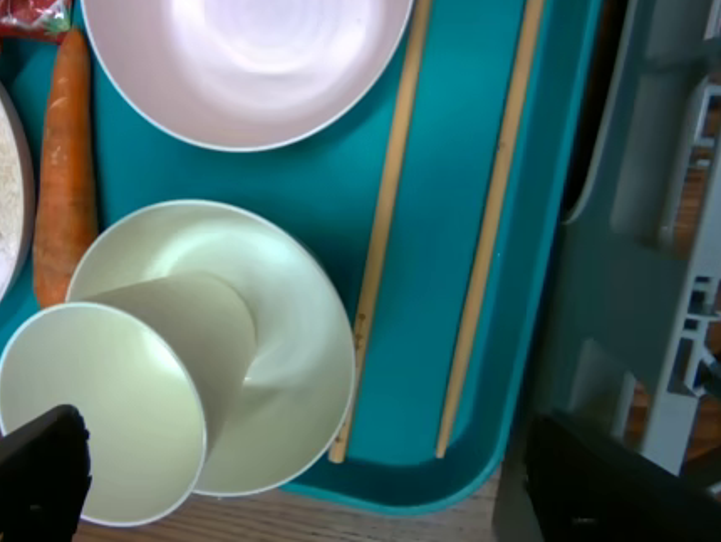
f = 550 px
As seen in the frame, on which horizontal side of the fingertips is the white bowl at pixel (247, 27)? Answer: Left.
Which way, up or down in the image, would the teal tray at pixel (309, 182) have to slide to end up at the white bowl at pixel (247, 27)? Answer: Up.
